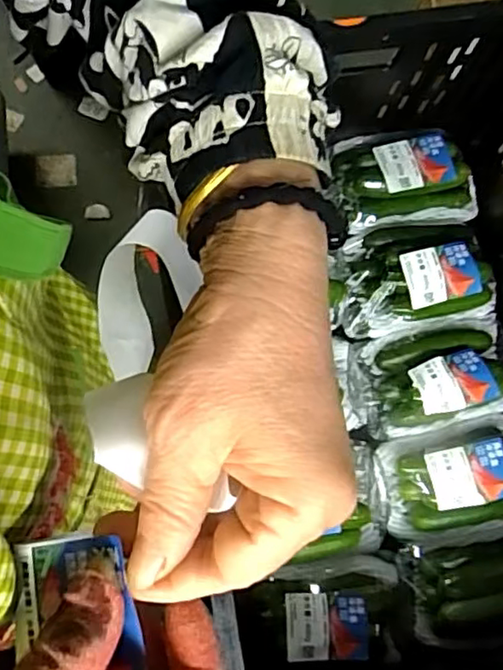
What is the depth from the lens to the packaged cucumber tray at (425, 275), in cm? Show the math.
Edges: (338, 306), (492, 275)
Actual span across the line of sight ≈ 17.1 cm
Apparent span = √((492 - 338)² + (306 - 275)²) = 157 px
Focal length ≈ 610 px
Distance from the camera = focal length · actual span / apparent span = 610 · 17.1 / 157 = 66.4 cm
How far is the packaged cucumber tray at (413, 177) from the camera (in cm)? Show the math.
Edges: (332, 188), (471, 171)
Actual span across the line of sight ≈ 15.9 cm
Apparent span = √((471 - 332)² + (188 - 171)²) = 140 px
Distance from the camera = focal length · actual span / apparent span = 610 · 15.9 / 140 = 69.3 cm
